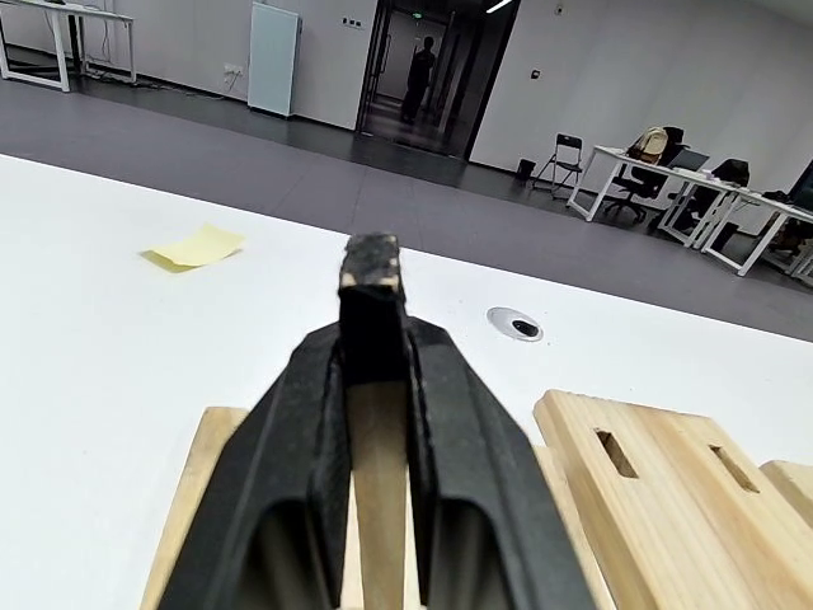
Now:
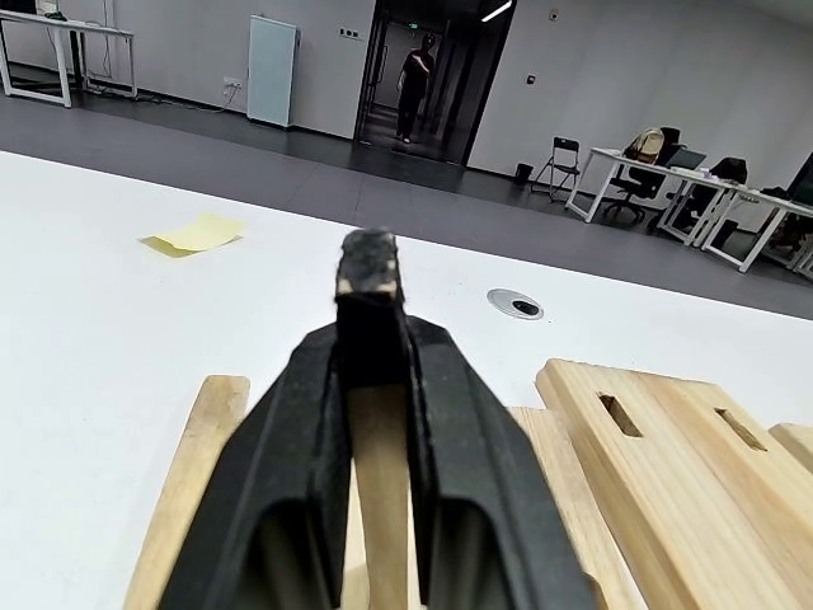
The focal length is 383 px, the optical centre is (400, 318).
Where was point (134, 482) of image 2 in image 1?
[132, 527]
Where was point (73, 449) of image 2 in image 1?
[72, 491]
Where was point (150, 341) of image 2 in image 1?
[149, 369]
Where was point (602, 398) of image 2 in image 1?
[599, 434]
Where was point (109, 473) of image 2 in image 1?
[108, 517]
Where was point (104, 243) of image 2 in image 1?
[102, 259]
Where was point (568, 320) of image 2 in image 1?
[567, 342]
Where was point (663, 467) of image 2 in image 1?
[658, 511]
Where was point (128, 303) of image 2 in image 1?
[127, 326]
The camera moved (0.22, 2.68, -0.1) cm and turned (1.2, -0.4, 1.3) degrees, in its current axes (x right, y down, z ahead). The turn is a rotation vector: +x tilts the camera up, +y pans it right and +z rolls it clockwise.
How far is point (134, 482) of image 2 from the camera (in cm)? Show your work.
Match in image 1: (132, 527)
Lens distortion: small
With the camera's turn undone = (132, 527) rotated by (-1.2, 0.4, -1.3) degrees = (138, 543)
Disparity in y = 543 - 482 = 61 px
Pixels from centre = 543 - 318 = 225 px
Depth = (focal length × move down - pixels from centre × move ahead) / disparity = (383 × 2.68 - 225 × (-0.1)) / 61 = (1026.44 - (-22.5)) / 61 = 1048.94 / 61 = 17.2 cm
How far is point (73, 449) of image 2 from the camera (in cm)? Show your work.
Match in image 1: (72, 491)
Lens distortion: small
With the camera's turn undone = (72, 491) rotated by (-1.2, 0.4, -1.3) degrees = (77, 507)
Disparity in y = 507 - 449 = 58 px
Pixels from centre = 507 - 318 = 189 px
Depth = (focal length × move down - pixels from centre × move ahead) / disparity = (383 × 2.68 - 189 × (-0.1)) / 58 = (1026.44 - (-18.9)) / 58 = 1045.34 / 58 = 18.0 cm
